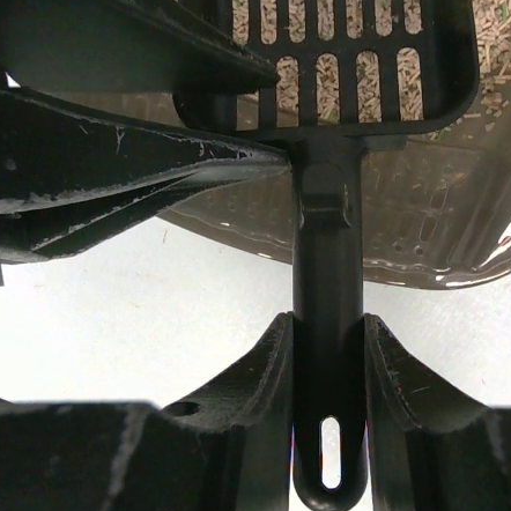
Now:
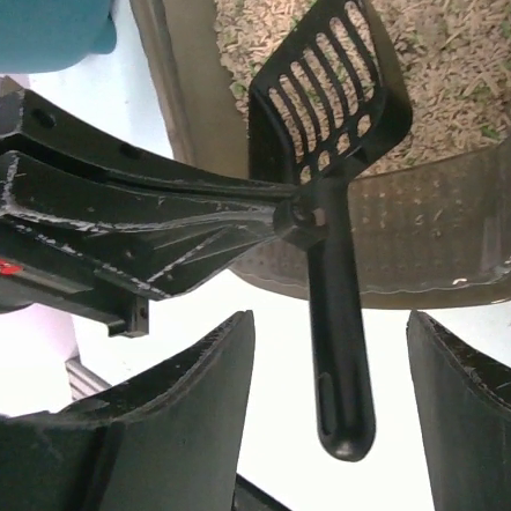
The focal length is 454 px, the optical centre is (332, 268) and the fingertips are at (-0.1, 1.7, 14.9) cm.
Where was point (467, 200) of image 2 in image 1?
[460, 198]
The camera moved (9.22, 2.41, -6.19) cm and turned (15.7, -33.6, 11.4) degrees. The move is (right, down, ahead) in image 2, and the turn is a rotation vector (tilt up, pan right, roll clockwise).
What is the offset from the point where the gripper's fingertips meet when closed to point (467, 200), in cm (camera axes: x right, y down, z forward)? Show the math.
Match in image 1: (460, 198)
Lens distortion: small
Corrected for the turn = (460, 198) rotated by (-15.7, 33.6, -11.4) degrees = (839, 254)
Parallax in x = 839 - 467 = 372 px
Pixels from centre = 839 - 332 = 507 px
Depth = (focal length * move right - pixels from centre * move ahead) / parallax = (454 * 9.22 - 507 * (-6.19)) / 372 = (4185.88 - (-3138.33)) / 372 = 7324.21 / 372 = 19.7 cm
Right of the camera = (x - centre x) * depth / focal length = (467 - 332) * 19.7 / 454 = 5.9 cm
Down from the camera = (y - centre y) * depth / focal length = (200 - 268) * 19.7 / 454 = -3.0 cm
Offset = (right, down, depth) - fingertips = (5.9, -3.0, 19.7) - (-0.1, 1.7, 14.9) = (6.0, -4.7, 4.8) cm
Between the fingers? no
